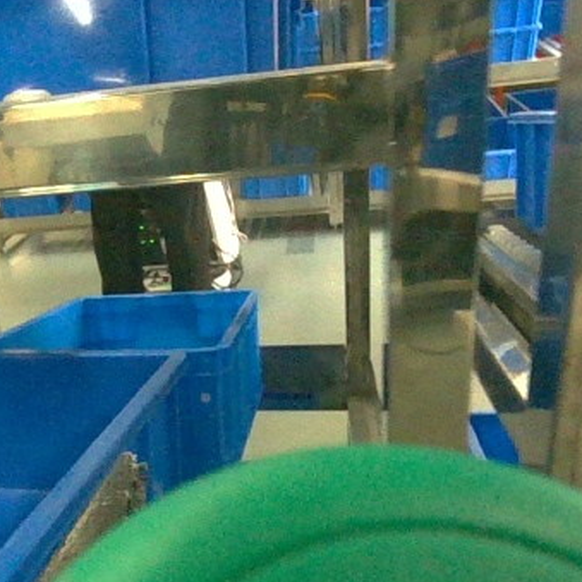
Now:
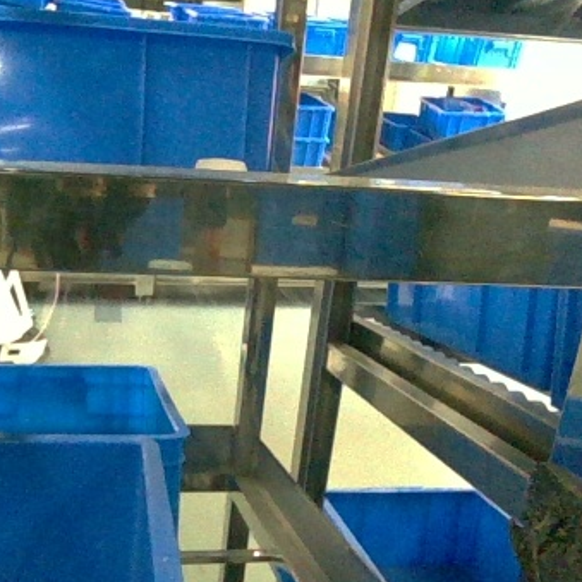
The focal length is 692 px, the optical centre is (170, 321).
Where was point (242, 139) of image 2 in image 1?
[244, 48]
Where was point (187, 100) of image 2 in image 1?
[188, 23]
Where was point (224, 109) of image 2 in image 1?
[223, 25]
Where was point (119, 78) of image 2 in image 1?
[122, 14]
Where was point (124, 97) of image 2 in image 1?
[129, 31]
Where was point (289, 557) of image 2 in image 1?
hidden
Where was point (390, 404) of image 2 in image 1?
hidden
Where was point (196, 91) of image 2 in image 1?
[195, 13]
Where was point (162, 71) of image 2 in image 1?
out of view
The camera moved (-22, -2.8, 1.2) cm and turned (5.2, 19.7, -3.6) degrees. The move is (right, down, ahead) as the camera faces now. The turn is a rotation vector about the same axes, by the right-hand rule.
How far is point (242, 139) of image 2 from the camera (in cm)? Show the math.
Match in image 1: (244, 48)
Lens distortion: small
With the camera's turn undone = (244, 48) rotated by (-5.2, -19.7, 3.6) degrees = (19, 112)
Disparity in x = 19 − 242 = -223 px
Pixels from centre = 19 − 170 = -151 px
Depth = (focal length × move right − pixels from centre × move ahead) ÷ disparity = (692 × (-22) − (-151) × 1.2) ÷ (-223) = (-15224 − (-181.2)) ÷ (-223) = -15042.8 ÷ (-223) = 67.5 cm
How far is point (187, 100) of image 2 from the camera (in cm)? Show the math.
Match in image 1: (188, 23)
Lens distortion: small
With the camera's turn undone = (188, 23) rotated by (-5.2, -19.7, 3.6) degrees = (-36, 78)
Disparity in x = -36 − 187 = -223 px
Pixels from centre = -36 − 170 = -206 px
Depth = (focal length × move right − pixels from centre × move ahead) ÷ disparity = (692 × (-22) − (-206) × 1.2) ÷ (-223) = (-15224 − (-247.2)) ÷ (-223) = -14976.8 ÷ (-223) = 67.2 cm
